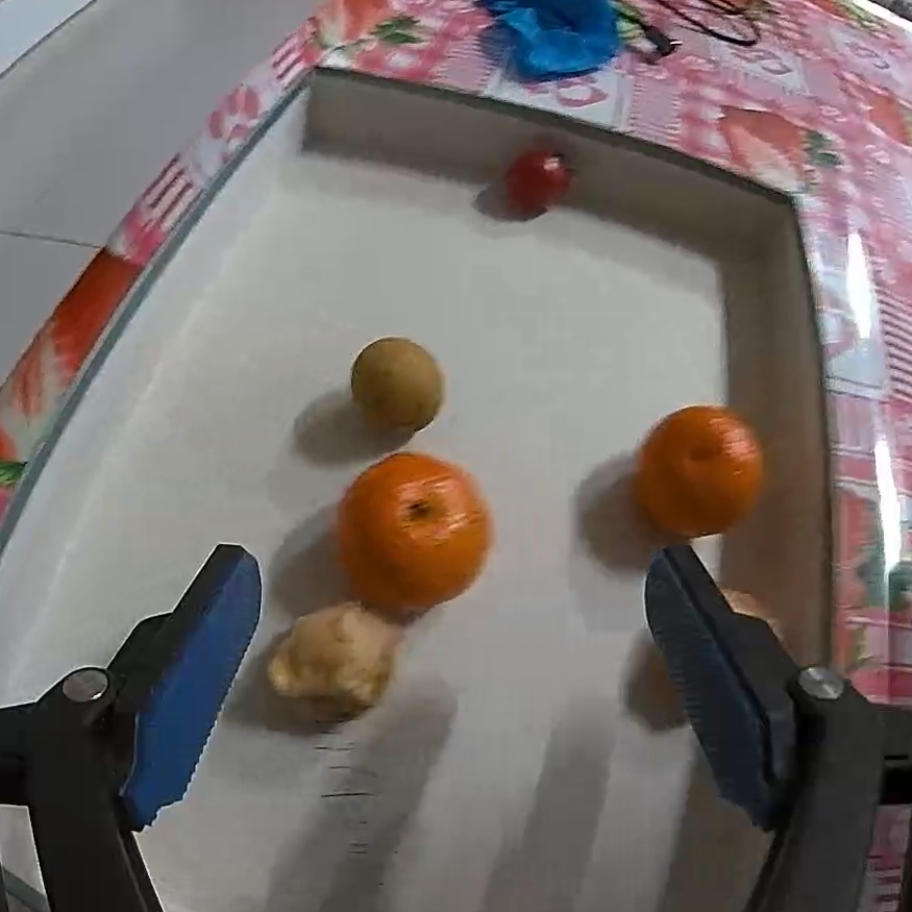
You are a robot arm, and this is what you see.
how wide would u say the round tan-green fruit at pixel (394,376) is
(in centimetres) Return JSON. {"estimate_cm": 2.5}
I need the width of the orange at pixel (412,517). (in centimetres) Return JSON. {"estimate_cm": 3.6}
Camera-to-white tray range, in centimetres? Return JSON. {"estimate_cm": 13.0}
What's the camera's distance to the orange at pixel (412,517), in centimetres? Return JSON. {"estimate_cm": 14.3}
